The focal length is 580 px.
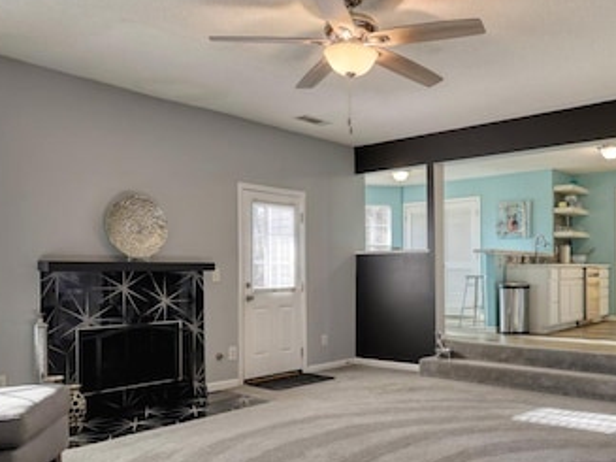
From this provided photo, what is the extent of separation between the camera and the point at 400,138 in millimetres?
6792

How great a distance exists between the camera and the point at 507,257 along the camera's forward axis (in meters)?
7.89

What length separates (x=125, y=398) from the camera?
5.06 m

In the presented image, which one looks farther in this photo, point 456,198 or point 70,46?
point 456,198

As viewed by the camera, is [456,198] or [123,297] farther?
[456,198]

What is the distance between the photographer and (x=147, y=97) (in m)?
5.47

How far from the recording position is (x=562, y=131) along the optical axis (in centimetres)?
536

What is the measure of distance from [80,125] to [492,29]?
3.30m

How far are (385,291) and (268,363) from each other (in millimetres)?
1633

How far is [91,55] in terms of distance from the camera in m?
4.52

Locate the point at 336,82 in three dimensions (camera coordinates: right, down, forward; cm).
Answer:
(25, -119, 481)

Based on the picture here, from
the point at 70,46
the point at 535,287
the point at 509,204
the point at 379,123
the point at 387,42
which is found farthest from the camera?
the point at 509,204

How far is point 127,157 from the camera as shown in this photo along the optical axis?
5.30 m

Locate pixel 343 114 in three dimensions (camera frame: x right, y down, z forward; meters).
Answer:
(0.38, -1.14, 5.81)

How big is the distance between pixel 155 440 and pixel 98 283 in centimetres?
151

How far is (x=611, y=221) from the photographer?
28.7 feet

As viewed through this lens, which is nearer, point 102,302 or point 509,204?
point 102,302

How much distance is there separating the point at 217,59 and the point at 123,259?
188cm

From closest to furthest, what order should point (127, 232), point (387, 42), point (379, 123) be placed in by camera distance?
point (387, 42) < point (127, 232) < point (379, 123)

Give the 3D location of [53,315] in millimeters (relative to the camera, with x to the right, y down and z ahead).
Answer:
(-1905, 664, 4730)

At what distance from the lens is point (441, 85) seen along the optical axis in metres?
4.80

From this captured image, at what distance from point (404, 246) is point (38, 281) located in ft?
22.8

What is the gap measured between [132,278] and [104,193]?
735mm
